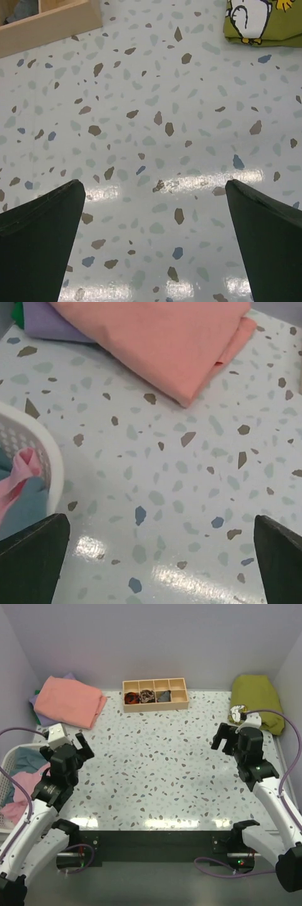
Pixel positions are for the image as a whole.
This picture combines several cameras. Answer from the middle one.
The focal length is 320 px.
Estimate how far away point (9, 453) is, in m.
0.328
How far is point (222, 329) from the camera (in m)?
0.438
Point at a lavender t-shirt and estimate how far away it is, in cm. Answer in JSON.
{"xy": [46, 319], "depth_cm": 40.3}
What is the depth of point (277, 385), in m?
0.469
